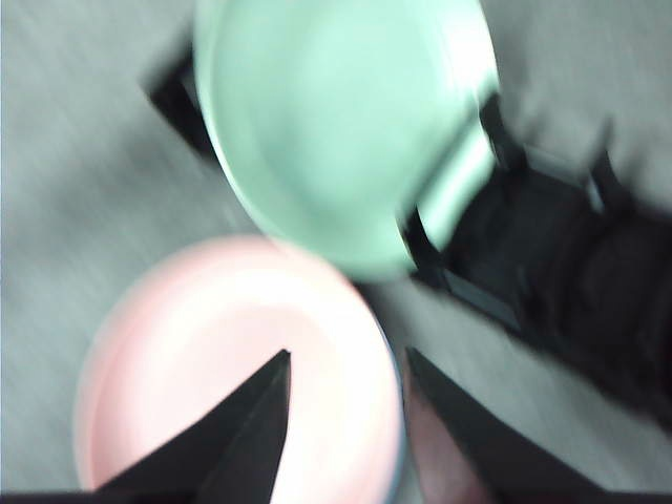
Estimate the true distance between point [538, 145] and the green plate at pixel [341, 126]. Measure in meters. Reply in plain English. 0.148 m or so.
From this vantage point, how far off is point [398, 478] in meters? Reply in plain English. Roughly 0.281 m.
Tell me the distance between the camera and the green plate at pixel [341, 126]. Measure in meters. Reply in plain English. Maybe 0.295 m.
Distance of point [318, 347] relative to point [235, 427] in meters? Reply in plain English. Roughly 0.240 m in a straight line.
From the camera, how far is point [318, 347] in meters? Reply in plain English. 0.320 m, roughly.
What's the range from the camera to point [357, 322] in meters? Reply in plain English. Roughly 0.304 m from the viewpoint.
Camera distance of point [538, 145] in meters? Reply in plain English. I'd estimate 0.342 m.
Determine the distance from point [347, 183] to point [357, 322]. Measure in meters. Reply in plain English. roughly 0.090 m
